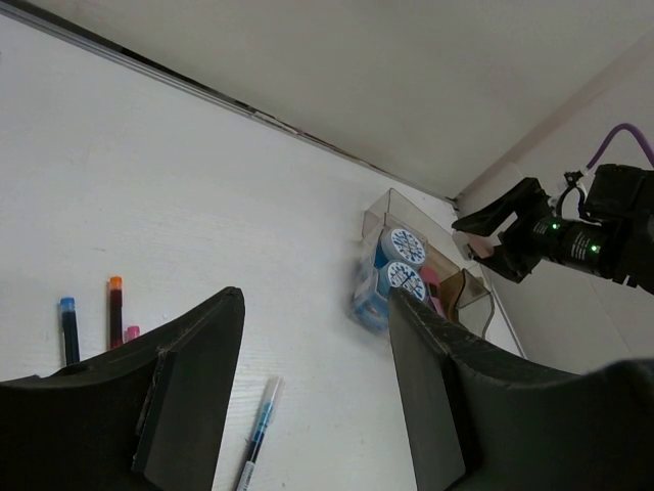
Query: How far does the camera sit from the spot at pixel <434, 268>? A rough figure will do.
Result: Roughly 62 centimetres.
Query: Which one's further back, the spot at pixel <633, 114> or the spot at pixel <574, 194>?
Result: The spot at pixel <633, 114>.
Query: Looking at this photo, what's the depth of the spot at pixel <373, 331>? A rough figure will do.
Result: Roughly 52 centimetres.
Query: Distance of the spot at pixel <173, 454> from the lens? A rough figure will do.
Result: Roughly 8 centimetres.
Query: The spot at pixel <426, 193> — depth? A rough figure will do.
Result: Roughly 91 centimetres.
Query: How far back from the lens is the spot at pixel <500, 395>? A rough figure will do.
Result: Roughly 5 centimetres.
Query: Compute the norm of the vector from the spot at pixel <500, 395> to the spot at pixel <426, 193>. A rough figure will do.
Result: Roughly 90 centimetres.
